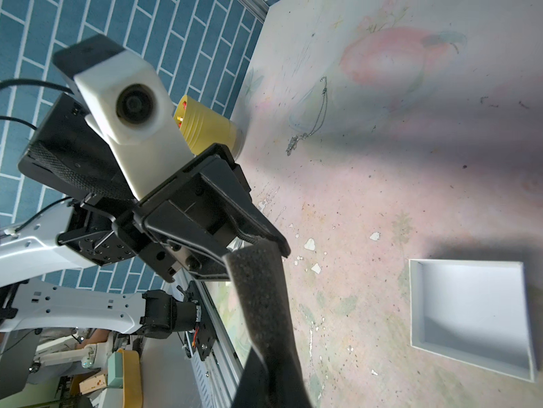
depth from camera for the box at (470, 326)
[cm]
About 19.5 centimetres
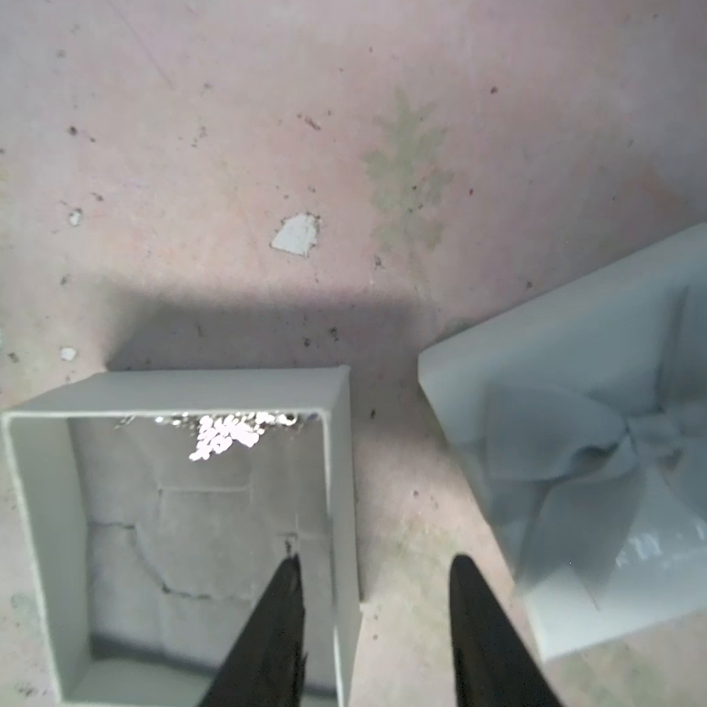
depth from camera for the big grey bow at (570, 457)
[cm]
About 9.5 centimetres
